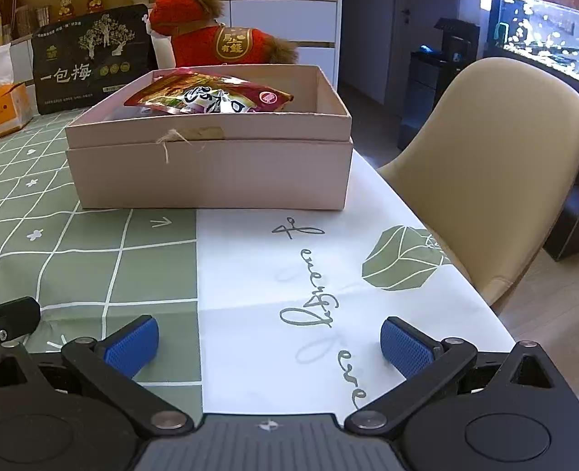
(1) which one closer to camera, the surface at x=362, y=51 or the surface at x=25, y=116?
Solution: the surface at x=25, y=116
(2) Roughly how much farther back than the surface at x=115, y=424 is the surface at x=135, y=309?
Solution: approx. 4.3in
(3) At what distance from the camera does the surface at x=465, y=26 appear?
Solution: approx. 62.4in
(4) What is the distance between the camera and the surface at x=468, y=213?
Solution: approx. 26.3in
